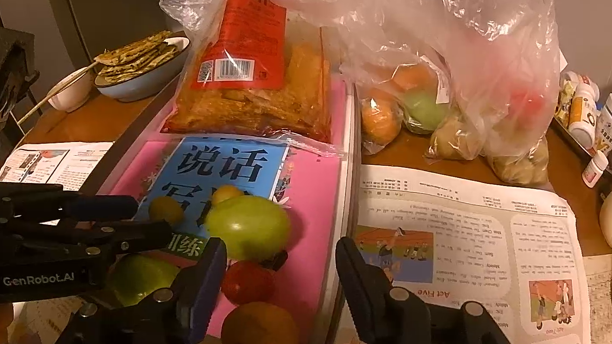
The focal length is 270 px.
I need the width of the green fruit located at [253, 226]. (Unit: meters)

I'd estimate 0.052 m.

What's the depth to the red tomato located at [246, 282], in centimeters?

Approximately 13.4 cm.

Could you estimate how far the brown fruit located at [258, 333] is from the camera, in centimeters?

I'd estimate 10.2 cm.

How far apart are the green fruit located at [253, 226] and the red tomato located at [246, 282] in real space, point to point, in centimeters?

Estimated: 3.2 cm.

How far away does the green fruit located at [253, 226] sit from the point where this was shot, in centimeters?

14.7 cm.

